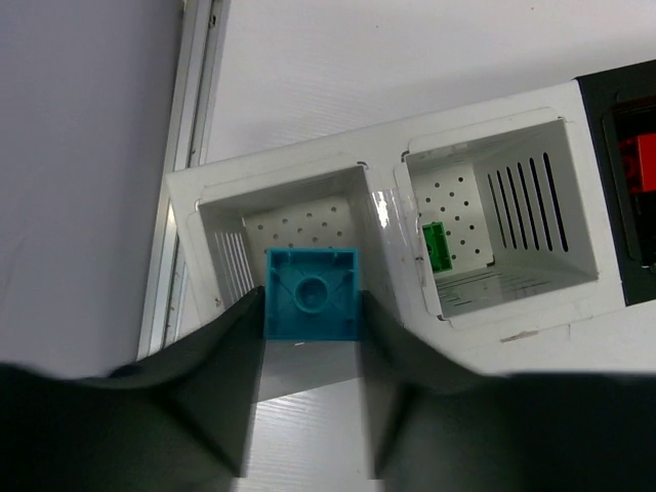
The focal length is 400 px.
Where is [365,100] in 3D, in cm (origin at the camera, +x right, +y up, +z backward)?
(3.0, 11.2, -30.4)

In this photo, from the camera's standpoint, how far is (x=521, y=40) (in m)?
0.308

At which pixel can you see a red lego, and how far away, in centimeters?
(644, 162), 22.3 centimeters

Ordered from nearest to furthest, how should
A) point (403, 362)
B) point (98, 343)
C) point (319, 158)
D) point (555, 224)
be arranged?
point (403, 362) < point (319, 158) < point (555, 224) < point (98, 343)

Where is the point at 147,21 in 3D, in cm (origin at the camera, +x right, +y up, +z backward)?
(-12.6, 16.0, -27.9)

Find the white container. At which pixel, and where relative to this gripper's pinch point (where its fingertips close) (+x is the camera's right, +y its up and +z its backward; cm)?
[287,179], offset (-1.1, 4.7, -2.4)

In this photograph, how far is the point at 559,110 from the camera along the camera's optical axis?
0.583 feet

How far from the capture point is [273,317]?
136mm

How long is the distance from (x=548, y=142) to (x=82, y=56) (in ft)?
0.806

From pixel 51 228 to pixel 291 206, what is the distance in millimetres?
140

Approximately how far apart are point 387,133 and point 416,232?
0.147 ft

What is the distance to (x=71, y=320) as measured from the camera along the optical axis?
238 millimetres

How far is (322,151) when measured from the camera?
0.570 feet

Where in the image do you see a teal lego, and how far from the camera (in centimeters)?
(313, 287), 13.7 centimeters

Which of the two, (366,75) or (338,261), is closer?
(338,261)

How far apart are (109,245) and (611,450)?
0.293 meters

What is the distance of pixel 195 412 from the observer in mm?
68

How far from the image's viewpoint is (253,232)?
0.279 m

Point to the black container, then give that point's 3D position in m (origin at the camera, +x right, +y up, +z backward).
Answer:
(596, 131), at (0.121, 0.053, -0.178)

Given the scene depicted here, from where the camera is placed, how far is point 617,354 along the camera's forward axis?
313mm

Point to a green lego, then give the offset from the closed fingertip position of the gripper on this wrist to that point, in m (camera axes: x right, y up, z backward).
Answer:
[438, 246], offset (0.081, 0.019, -0.121)

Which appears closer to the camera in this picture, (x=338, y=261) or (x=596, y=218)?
(x=338, y=261)
